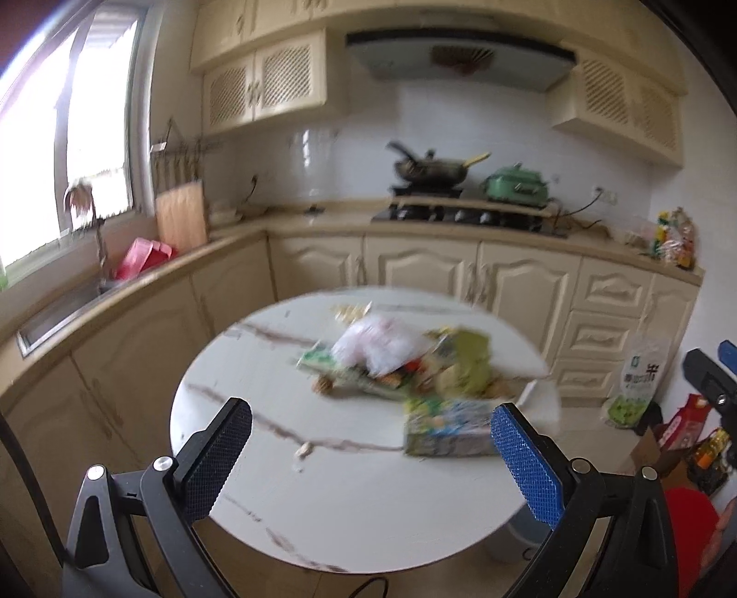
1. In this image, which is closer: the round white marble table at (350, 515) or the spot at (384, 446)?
round white marble table at (350, 515)
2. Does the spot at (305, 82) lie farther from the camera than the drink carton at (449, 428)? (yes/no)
yes
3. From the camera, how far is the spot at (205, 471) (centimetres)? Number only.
7.0
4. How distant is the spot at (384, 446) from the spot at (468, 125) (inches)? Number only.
59.5
